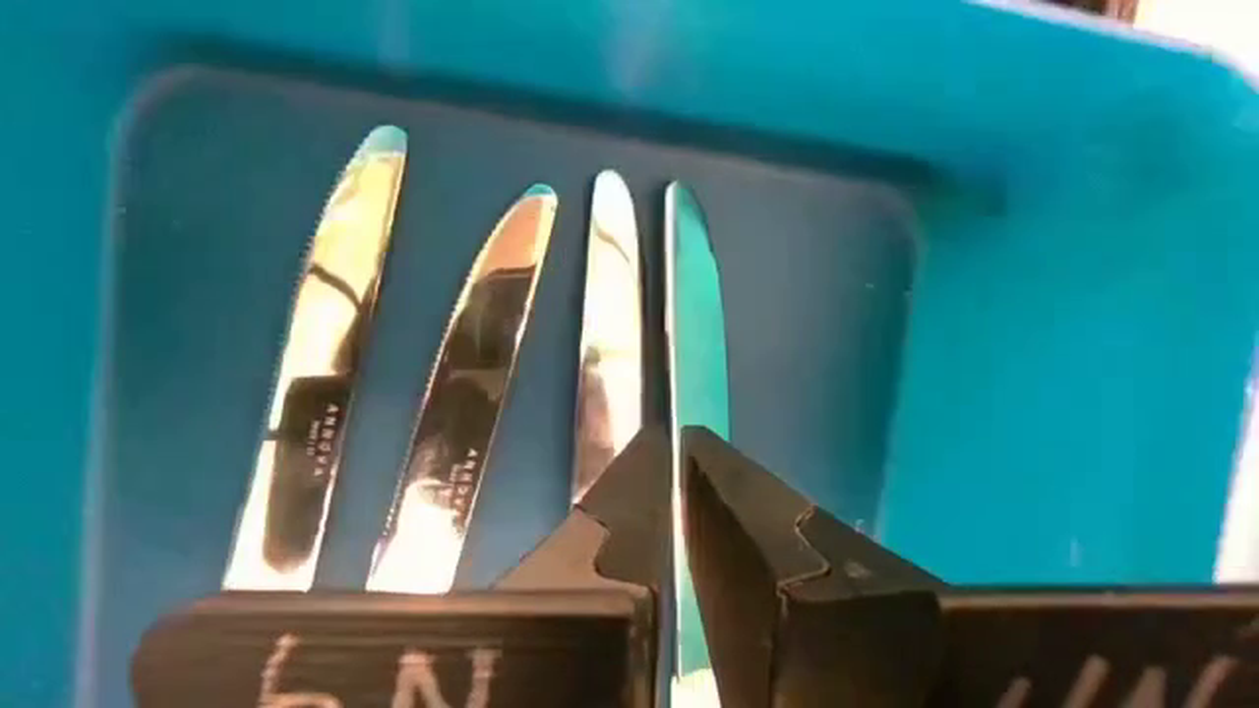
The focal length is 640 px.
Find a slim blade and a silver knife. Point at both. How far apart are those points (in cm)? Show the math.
Slim blade: pixel (282, 522), depth ≈ 12.9 cm
Silver knife: pixel (610, 374), depth ≈ 14.0 cm
Difference in the image plane ≈ 7.3 cm
Depth difference = 14.0 - 12.9 = 1.1 cm
Distance = √(difference in the image plane² + depth difference²) = √(7.3² + 1.1²) = 7.4 cm
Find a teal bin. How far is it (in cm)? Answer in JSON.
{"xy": [1016, 435], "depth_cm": 12.9}
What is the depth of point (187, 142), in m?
0.121
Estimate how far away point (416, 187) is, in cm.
13.0
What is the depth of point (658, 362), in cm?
14.2
